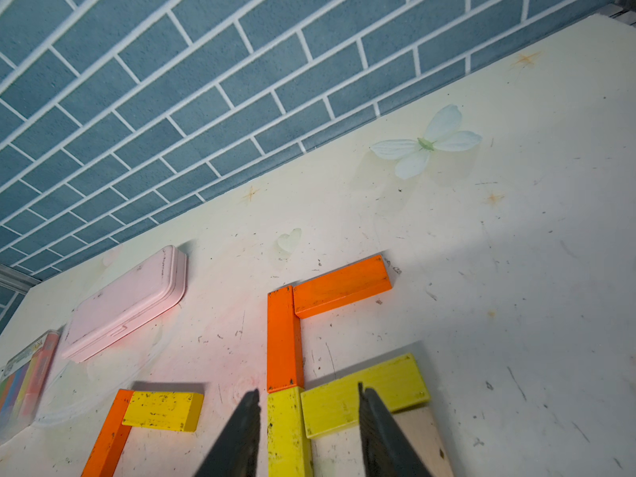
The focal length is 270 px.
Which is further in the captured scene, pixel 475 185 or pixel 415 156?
pixel 415 156

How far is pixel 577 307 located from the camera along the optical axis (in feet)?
0.60

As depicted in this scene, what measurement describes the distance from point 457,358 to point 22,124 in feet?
2.01

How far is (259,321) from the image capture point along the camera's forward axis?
27.8 centimetres

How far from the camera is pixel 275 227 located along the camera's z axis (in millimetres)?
351

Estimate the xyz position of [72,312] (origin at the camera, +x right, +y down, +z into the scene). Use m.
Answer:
(-0.449, 0.126, 0.459)

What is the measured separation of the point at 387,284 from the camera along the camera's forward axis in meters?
0.23

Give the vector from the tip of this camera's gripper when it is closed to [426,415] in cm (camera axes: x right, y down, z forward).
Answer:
(7.2, 4.9, 7.5)

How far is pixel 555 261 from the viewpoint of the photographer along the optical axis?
20.2 centimetres

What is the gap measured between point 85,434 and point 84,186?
376 mm

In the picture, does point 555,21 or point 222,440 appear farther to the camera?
point 555,21

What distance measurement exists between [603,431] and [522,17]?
0.41 metres

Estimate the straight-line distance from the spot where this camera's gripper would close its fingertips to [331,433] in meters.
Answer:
0.12

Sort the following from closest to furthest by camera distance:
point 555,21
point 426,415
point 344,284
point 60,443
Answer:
1. point 426,415
2. point 344,284
3. point 60,443
4. point 555,21

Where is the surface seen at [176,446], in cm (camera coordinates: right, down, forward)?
(-13.3, 18.1, 23.7)

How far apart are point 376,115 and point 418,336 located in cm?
32.3

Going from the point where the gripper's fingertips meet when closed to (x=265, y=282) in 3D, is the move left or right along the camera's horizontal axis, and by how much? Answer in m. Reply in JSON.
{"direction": "left", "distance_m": 0.055}

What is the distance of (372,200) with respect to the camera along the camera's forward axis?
12.14 inches

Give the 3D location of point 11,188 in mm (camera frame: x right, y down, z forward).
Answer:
(-548, -84, 448)

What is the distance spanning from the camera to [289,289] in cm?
26.7

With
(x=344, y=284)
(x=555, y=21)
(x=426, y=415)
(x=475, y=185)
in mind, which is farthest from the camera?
(x=555, y=21)

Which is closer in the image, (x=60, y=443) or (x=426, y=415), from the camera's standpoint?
(x=426, y=415)

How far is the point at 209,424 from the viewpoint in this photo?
23.6 cm

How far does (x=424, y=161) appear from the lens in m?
0.31

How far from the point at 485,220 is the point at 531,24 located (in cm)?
28.5

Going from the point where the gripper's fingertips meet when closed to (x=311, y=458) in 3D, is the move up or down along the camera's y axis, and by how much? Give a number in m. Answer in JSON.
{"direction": "down", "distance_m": 0.093}

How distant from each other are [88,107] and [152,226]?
23.3cm
